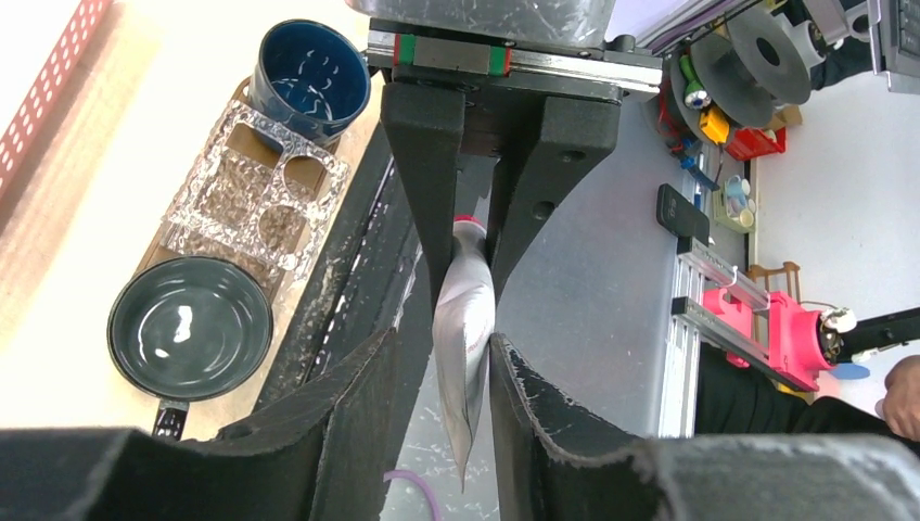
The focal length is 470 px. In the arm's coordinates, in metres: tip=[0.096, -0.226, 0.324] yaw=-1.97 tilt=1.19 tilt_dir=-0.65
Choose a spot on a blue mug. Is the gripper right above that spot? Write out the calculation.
Blue mug: pixel (311, 78)
Spot straight below the gripper: (261, 375)
Gap right in the picture: about 0.001 m
Gap up in the picture: about 0.262 m
Picture right, in the arm's axes = (cos(yaw), sin(yaw)) = (cos(-1.97), sin(-1.97)) = (-0.389, -0.921)
Picture up, in the arm's axes = (-sin(yaw), cos(yaw)) = (0.921, -0.389)
Move = gap right * picture right + gap up * picture up = 0.001 * (-0.389, -0.921) + 0.262 * (0.921, -0.389) = (0.241, -0.103) m
New position = tip + move = (0.096, -0.226) + (0.241, -0.103) = (0.337, -0.329) m
Distance to move = sqrt(0.241^2 + (-0.103)^2) = 0.262 m
Lined up (within 0.02 m)? 0.262 >= 0.02, so no
